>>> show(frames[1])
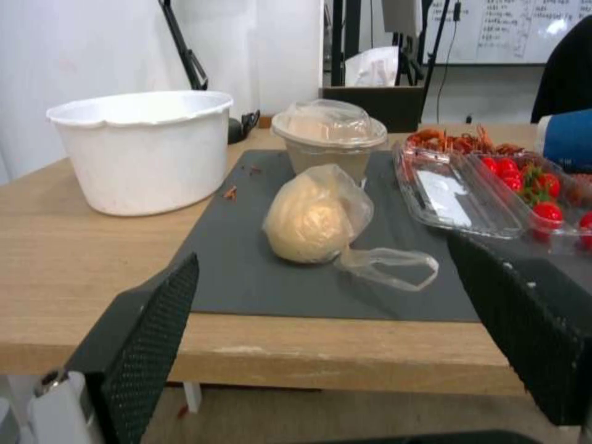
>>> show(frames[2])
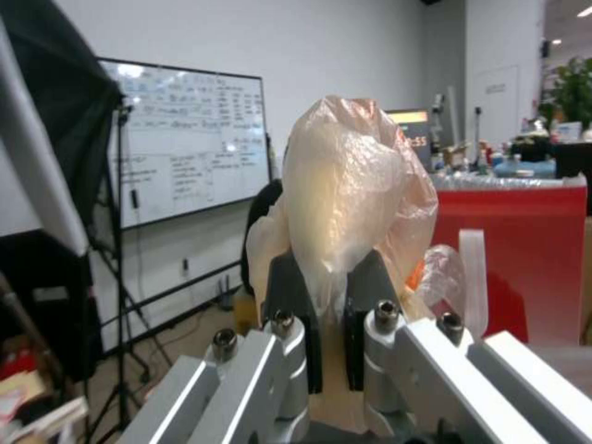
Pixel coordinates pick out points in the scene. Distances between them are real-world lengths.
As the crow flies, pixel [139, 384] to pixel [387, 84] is 475cm.
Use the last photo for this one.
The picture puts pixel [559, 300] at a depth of 29cm.
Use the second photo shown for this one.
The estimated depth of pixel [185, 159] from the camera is 250cm.
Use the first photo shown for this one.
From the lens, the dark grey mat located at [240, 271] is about 28cm away.
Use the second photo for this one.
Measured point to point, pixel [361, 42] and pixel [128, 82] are 339cm apart.
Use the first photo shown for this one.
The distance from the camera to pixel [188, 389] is 103cm.
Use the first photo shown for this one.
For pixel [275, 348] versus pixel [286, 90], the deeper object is pixel [286, 90].
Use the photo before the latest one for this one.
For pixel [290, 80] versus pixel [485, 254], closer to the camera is pixel [485, 254].
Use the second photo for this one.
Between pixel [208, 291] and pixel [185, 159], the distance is 100cm.
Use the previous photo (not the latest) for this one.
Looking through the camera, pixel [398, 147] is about 43cm away.
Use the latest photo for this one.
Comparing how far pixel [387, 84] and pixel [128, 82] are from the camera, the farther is pixel [387, 84].
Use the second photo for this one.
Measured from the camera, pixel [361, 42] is 443cm away.
